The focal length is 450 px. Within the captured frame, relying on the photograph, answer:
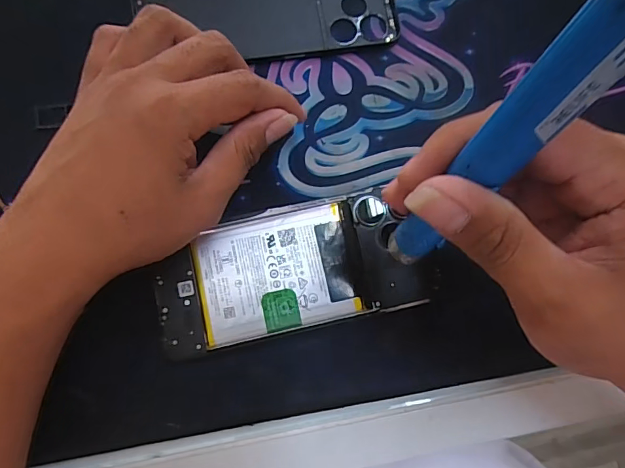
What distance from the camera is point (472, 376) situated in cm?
25.9

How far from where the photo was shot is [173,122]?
0.194 m

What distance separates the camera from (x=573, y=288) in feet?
0.494

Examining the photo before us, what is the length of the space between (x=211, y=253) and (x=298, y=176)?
0.070 m

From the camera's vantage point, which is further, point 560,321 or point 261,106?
point 261,106

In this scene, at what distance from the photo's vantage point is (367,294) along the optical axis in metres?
0.261

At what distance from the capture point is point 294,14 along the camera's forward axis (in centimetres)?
29.5

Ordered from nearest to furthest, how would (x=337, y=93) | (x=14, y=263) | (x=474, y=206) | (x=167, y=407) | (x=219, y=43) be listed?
(x=474, y=206), (x=14, y=263), (x=219, y=43), (x=167, y=407), (x=337, y=93)

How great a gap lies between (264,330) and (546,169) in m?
0.164

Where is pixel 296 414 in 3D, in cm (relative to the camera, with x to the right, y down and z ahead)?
(-0.9, 10.3, 25.7)

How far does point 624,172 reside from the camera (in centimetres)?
14.6

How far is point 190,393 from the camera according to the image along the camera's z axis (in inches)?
9.78

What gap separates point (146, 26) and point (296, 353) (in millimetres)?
185

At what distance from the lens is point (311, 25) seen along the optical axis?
11.49 inches

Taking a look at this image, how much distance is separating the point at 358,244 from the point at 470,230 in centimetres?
11.4

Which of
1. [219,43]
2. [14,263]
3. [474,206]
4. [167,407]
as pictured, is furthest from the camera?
[167,407]

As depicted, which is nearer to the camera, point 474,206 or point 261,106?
point 474,206

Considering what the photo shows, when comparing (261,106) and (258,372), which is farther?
(258,372)

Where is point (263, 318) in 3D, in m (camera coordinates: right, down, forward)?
(-0.027, 0.047, 0.252)

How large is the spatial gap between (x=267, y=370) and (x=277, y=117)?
140mm

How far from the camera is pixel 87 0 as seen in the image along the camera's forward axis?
38.4 centimetres

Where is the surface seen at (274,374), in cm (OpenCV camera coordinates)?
(-2.2, 8.0, 25.6)

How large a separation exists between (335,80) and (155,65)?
12.3cm
